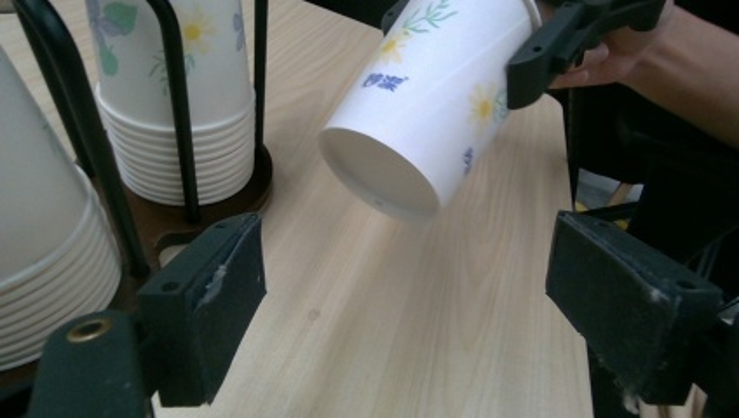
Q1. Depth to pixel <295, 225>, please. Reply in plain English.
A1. Roughly 230 mm.

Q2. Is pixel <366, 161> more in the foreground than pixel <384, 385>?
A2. Yes

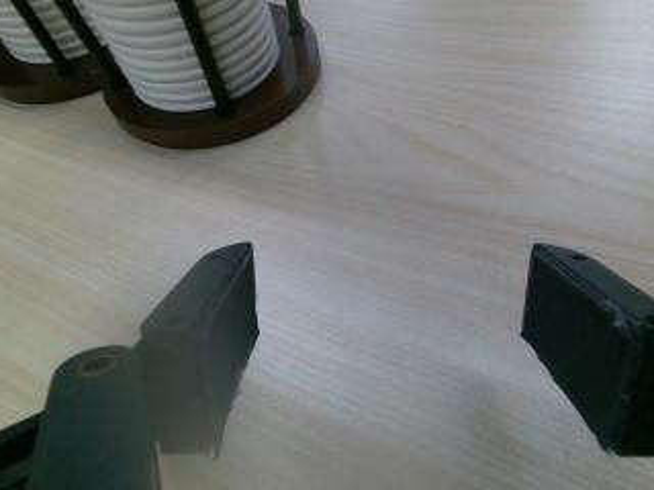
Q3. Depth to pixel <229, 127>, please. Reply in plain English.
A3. Roughly 194 mm.

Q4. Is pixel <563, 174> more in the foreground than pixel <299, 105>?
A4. Yes

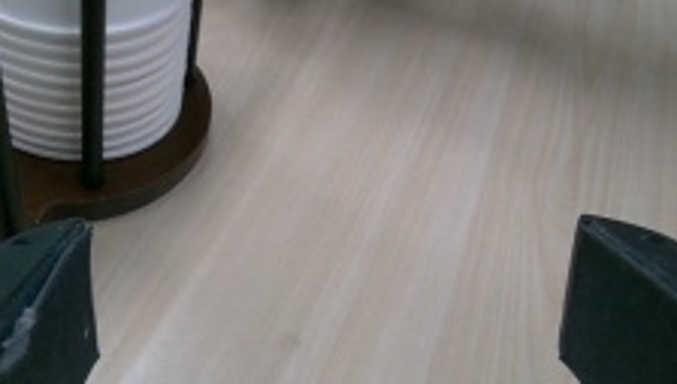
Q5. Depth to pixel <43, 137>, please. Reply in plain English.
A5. Roughly 199 mm.

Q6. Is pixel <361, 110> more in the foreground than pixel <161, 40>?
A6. No

